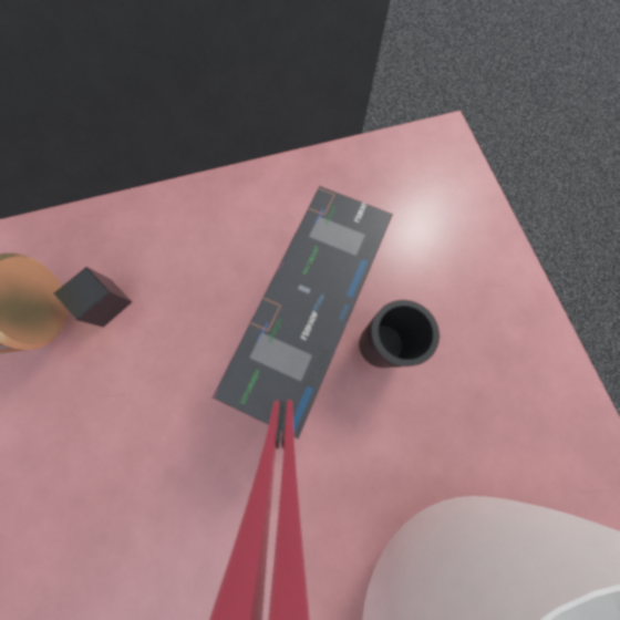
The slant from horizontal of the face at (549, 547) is 87°.
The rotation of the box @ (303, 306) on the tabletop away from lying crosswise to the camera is 66°.
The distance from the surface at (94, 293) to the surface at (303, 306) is 8.0 inches.
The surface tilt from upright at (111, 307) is 0°.
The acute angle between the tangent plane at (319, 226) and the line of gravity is 90°.
